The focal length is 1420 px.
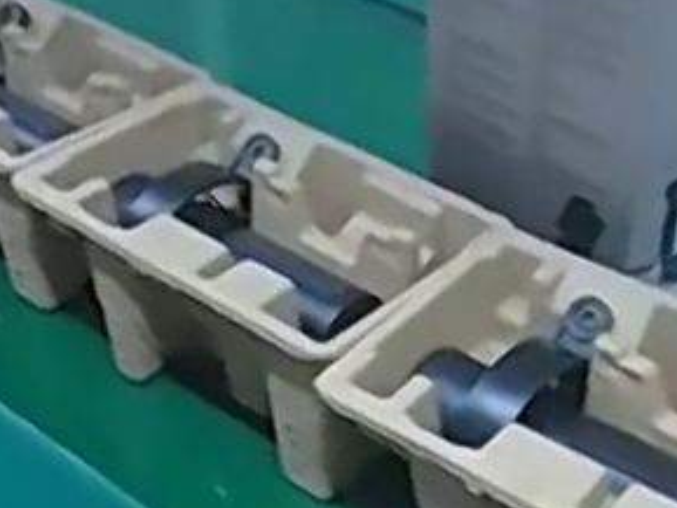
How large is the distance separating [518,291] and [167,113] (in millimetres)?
236

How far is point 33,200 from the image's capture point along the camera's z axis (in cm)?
74.5

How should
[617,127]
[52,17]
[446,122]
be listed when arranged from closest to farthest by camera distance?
1. [617,127]
2. [446,122]
3. [52,17]

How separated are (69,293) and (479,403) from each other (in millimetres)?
326

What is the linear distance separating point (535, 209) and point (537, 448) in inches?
9.39

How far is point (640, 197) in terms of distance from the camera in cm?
74.8

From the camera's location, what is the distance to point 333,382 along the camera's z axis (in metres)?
0.623

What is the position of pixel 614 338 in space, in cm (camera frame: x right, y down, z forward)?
(12.4, 3.8, 63.2)

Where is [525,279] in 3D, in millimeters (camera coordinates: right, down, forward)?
(92, 13, 696)

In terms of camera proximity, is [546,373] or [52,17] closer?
[546,373]

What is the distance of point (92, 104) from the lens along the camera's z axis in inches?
34.80

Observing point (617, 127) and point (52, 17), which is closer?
point (617, 127)

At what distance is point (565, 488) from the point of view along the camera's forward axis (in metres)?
0.564

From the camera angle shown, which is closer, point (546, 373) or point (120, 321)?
point (546, 373)

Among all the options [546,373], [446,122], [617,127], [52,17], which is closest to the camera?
[546,373]

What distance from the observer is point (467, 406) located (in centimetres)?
61.2

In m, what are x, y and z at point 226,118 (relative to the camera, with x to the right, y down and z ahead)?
(-0.063, -0.076, 0.815)

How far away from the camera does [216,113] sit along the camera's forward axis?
81.7cm

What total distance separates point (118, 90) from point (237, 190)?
0.103 metres

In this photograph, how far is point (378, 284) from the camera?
2.390ft

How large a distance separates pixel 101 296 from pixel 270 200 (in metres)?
0.102

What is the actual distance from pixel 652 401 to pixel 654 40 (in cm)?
18.9

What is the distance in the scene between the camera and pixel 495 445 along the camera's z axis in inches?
23.01
